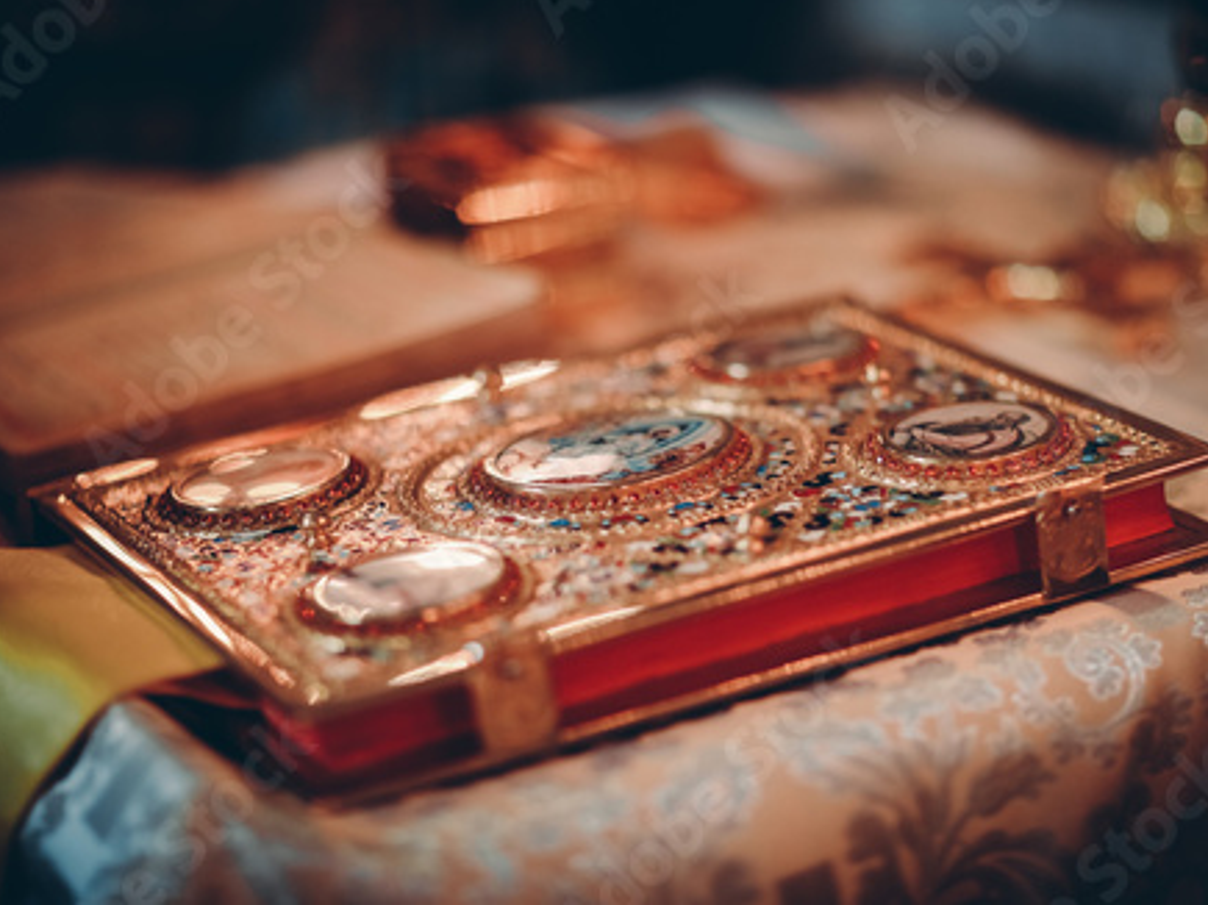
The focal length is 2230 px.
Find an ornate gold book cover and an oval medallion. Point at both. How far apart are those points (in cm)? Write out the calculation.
Ornate gold book cover: at (628, 534), depth: about 63.1 cm
Oval medallion: at (409, 589), depth: about 59.8 cm
Gap across the image: about 6.0 cm
Depth gap = 63.1 - 59.8 = 3.3 cm
Straight-line distance = sqrt(gap across the image^2 + depth gap^2) = sqrt(6.0^2 + 3.3^2) = 6.8 cm
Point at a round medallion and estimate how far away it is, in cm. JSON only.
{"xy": [609, 459], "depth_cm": 66.6}
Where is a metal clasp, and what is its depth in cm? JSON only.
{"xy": [515, 695], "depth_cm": 57.7}
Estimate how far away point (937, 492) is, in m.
0.639
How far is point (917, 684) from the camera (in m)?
0.614
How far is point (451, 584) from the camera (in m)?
0.599
